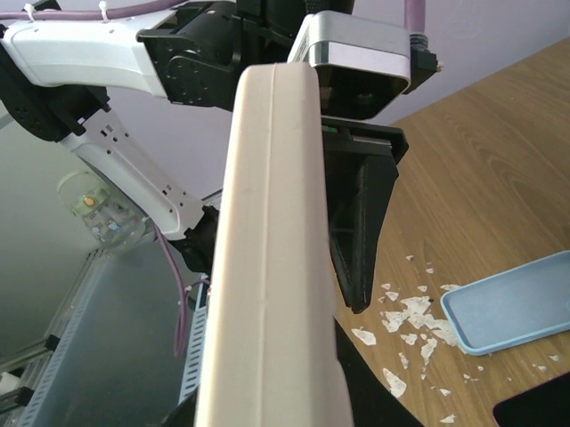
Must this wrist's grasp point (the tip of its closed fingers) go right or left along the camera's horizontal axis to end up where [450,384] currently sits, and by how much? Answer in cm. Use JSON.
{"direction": "right", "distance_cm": 3.9}

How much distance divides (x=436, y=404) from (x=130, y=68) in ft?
1.369

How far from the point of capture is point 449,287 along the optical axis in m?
0.415

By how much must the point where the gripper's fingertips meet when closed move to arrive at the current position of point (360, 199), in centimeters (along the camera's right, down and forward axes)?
(3.7, -4.1, 8.3)

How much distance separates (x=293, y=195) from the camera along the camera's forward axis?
2.84 inches

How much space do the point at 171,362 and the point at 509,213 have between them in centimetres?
53.9

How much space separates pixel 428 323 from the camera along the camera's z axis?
1.306ft

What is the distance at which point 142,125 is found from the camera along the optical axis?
0.758 meters

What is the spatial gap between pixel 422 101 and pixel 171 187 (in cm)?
56.3

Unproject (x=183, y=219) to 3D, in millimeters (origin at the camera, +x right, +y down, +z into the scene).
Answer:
(-148, 6, 500)

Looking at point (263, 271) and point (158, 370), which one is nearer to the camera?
point (263, 271)

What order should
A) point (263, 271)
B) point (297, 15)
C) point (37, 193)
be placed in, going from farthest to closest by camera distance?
point (37, 193) > point (297, 15) > point (263, 271)

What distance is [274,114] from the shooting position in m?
0.085

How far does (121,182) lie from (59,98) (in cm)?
11.9

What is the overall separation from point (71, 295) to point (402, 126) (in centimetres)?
88.2

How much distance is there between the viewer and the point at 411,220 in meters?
0.516

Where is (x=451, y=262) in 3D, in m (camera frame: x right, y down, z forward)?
(0.207, 0.061, 0.437)

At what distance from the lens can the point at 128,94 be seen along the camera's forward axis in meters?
0.712

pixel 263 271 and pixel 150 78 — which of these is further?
pixel 150 78

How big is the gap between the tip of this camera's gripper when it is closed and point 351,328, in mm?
372

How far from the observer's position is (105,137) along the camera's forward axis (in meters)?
0.422

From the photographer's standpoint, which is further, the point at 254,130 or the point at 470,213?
the point at 470,213

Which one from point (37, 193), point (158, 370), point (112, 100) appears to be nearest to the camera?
point (158, 370)

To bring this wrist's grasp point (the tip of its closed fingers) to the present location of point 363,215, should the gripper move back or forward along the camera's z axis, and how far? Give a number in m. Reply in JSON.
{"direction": "forward", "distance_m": 0.080}

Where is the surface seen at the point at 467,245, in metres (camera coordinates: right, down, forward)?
(0.231, 0.039, 0.443)

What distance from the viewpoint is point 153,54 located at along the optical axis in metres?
0.267

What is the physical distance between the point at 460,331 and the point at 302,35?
0.348 meters
